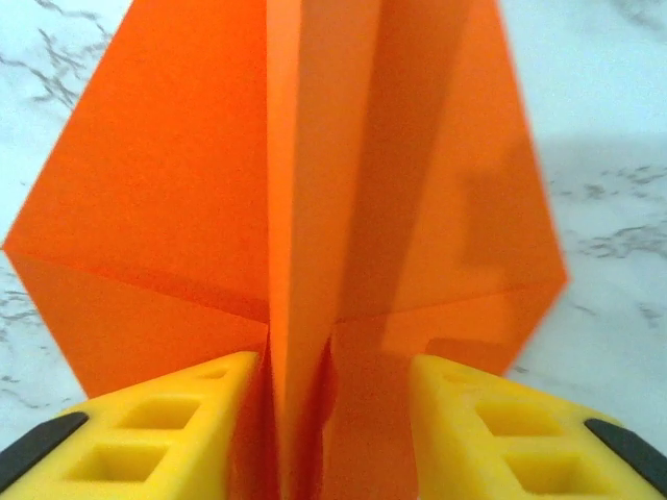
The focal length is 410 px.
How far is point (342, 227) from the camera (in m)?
0.089
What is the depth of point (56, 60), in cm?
10.3
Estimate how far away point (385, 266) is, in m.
0.091
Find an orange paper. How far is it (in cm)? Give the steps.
Position in the image: (206, 146)
Edge pixels: (87, 90), (530, 330)
Span in the image = √((530 - 87)² + (330 - 90)²) = 504 px
Actual span ≈ 11.3 cm
Depth = focal length · actual span / span in the image = 410 · 11.3 / 504 = 9.2 cm
